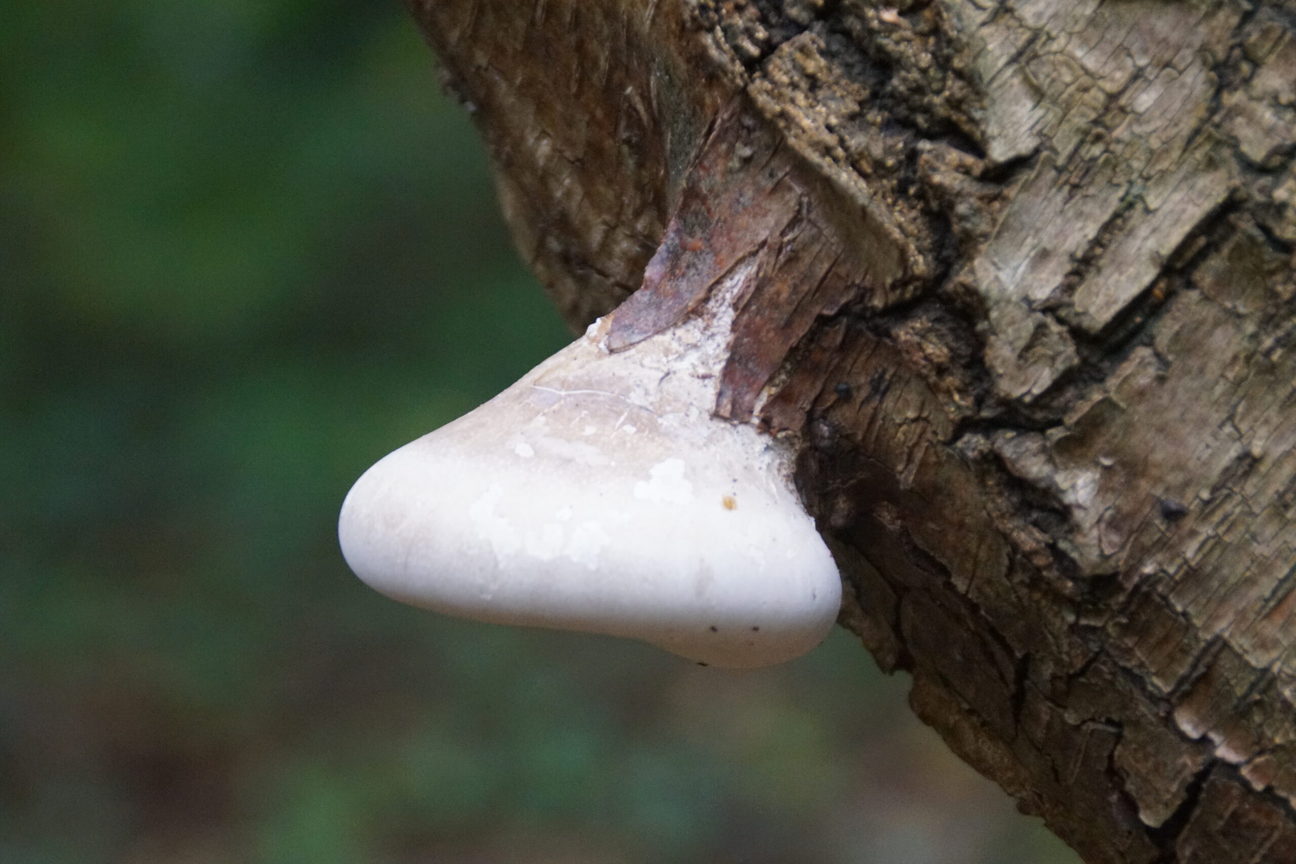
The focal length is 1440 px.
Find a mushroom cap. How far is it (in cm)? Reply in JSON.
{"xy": [603, 516], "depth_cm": 24.9}
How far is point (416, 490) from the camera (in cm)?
25.9
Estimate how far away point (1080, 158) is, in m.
0.254
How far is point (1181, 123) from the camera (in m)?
0.248
